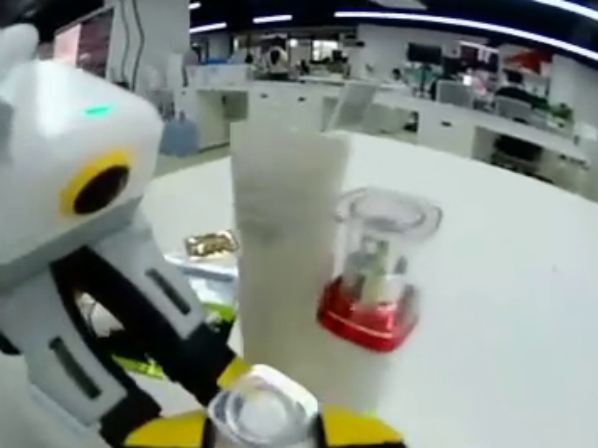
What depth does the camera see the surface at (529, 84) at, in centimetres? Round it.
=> 402 cm
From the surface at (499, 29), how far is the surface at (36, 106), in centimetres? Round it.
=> 588 cm
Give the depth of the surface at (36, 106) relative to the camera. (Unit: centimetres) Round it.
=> 7 cm
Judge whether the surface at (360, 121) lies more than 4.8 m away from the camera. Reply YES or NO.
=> NO
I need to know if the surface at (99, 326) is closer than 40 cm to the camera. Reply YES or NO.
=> YES
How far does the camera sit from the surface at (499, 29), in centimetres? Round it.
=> 408 cm
